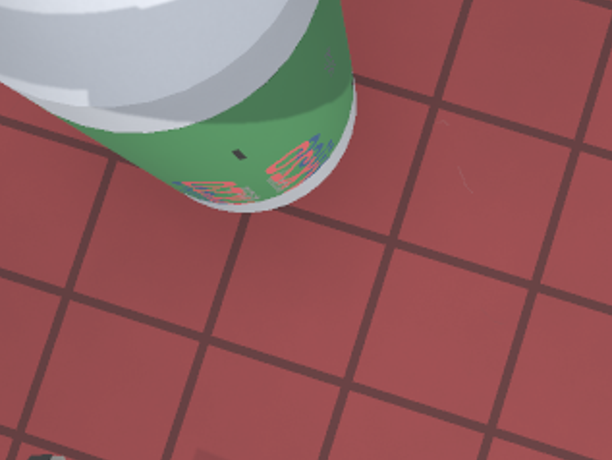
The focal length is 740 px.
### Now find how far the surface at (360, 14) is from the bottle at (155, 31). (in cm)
12.5 centimeters

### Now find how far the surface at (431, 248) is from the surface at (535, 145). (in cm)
4.2 centimeters

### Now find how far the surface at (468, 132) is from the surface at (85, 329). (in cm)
12.4 centimeters

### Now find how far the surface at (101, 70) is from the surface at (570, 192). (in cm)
14.3 centimeters

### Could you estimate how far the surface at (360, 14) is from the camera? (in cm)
22.0 centimeters

